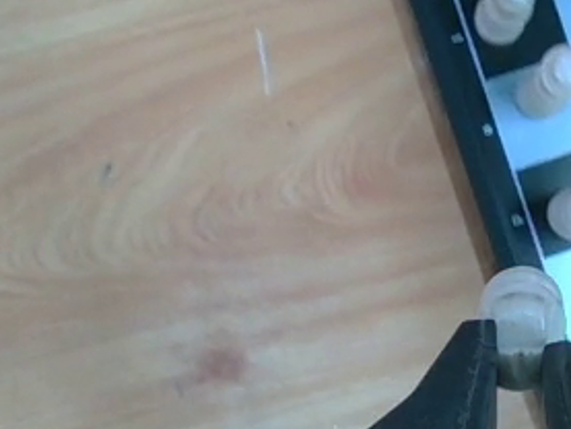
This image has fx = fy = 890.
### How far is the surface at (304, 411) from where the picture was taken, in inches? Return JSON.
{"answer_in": 12}

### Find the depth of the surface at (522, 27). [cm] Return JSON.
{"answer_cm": 28}

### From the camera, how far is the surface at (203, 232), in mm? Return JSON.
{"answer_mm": 320}

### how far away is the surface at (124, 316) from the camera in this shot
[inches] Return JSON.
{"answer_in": 13}

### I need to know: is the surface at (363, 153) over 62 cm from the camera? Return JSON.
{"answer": false}

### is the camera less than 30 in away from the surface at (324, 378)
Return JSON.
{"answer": true}

